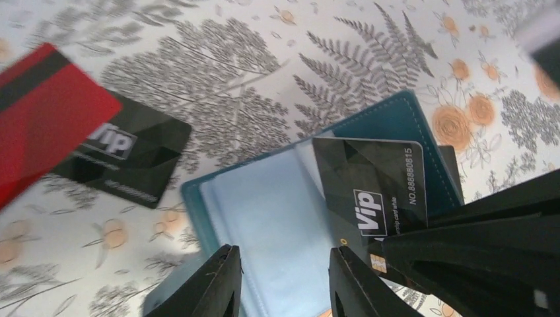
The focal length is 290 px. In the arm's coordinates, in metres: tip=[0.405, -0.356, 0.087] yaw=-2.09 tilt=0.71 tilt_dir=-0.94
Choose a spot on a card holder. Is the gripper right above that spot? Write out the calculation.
Card holder: pixel (255, 203)
Where the gripper would land: (244, 242)
Error right in the picture ≈ 0.005 m
Error up in the picture ≈ 0.023 m
Picture right, in the arm's axes = (cos(yaw), sin(yaw)) = (cos(-2.09), sin(-2.09)) = (-0.496, -0.868)
Picture up, in the arm's axes = (-sin(yaw), cos(yaw)) = (0.868, -0.496)
Move = error right × picture right + error up × picture up = 0.005 × (-0.496, -0.868) + 0.023 × (0.868, -0.496) = (0.017, -0.016) m
Target = tip + move = (0.405, -0.356) + (0.017, -0.016) = (0.422, -0.372) m
Distance to move = √(0.017² + (-0.016)²) = 0.023 m
Lined up (within 0.02 m)? 0.023 ≥ 0.02, so no
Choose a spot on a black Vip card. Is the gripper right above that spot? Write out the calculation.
Black Vip card: pixel (123, 161)
Where the gripper would land: (244, 242)
Error right in the picture ≈ -0.068 m
Error up in the picture ≈ 0.045 m
Picture right, in the arm's axes = (cos(yaw), sin(yaw)) = (cos(-2.09), sin(-2.09)) = (-0.496, -0.868)
Picture up, in the arm's axes = (-sin(yaw), cos(yaw)) = (0.868, -0.496)
Move = error right × picture right + error up × picture up = -0.068 × (-0.496, -0.868) + 0.045 × (0.868, -0.496) = (0.073, 0.037) m
Target = tip + move = (0.405, -0.356) + (0.073, 0.037) = (0.478, -0.319) m
Distance to move = √(0.073² + 0.037²) = 0.082 m
Lined up (within 0.02 m)? 0.082 ≥ 0.02, so no
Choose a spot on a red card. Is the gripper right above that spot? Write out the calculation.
Red card: pixel (57, 105)
Where the gripper would land: (244, 242)
Error right in the picture ≈ -0.104 m
Error up in the picture ≈ 0.074 m
Picture right, in the arm's axes = (cos(yaw), sin(yaw)) = (cos(-2.09), sin(-2.09)) = (-0.496, -0.868)
Picture up, in the arm's axes = (-sin(yaw), cos(yaw)) = (0.868, -0.496)
Move = error right × picture right + error up × picture up = -0.104 × (-0.496, -0.868) + 0.074 × (0.868, -0.496) = (0.116, 0.054) m
Target = tip + move = (0.405, -0.356) + (0.116, 0.054) = (0.521, -0.302) m
Distance to move = √(0.116² + 0.054²) = 0.128 m
Lined up (within 0.02 m)? 0.128 ≥ 0.02, so no
